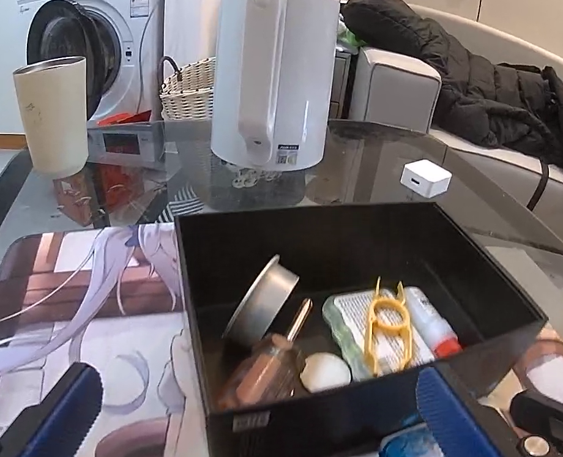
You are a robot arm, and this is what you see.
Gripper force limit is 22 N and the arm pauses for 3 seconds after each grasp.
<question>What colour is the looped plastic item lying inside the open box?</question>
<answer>The looped plastic item is yellow.</answer>
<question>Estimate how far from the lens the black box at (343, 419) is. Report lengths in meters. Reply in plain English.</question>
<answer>The black box at (343, 419) sits about 0.134 metres away.</answer>
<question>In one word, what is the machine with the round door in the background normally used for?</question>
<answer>Laundry</answer>
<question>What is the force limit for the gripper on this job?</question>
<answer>The gripper force limit is 22 N.</answer>
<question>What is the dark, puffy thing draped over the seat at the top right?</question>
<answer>A black padded jacket</answer>
